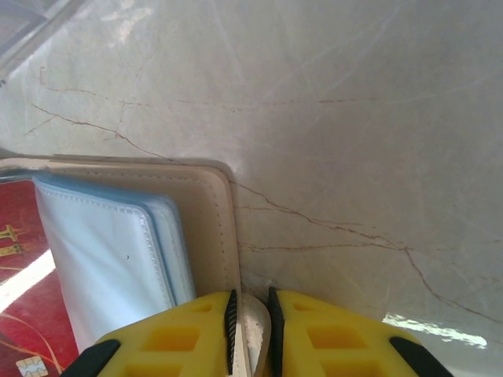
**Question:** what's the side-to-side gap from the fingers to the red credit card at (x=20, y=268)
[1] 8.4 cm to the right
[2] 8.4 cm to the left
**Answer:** [2]

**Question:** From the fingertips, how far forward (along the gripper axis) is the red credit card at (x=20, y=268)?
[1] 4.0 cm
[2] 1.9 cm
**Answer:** [2]

